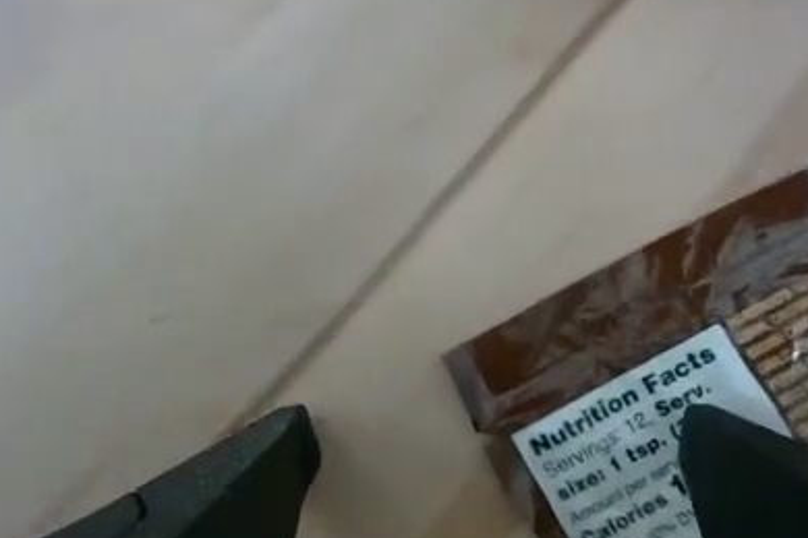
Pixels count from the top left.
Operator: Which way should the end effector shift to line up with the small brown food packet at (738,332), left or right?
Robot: right
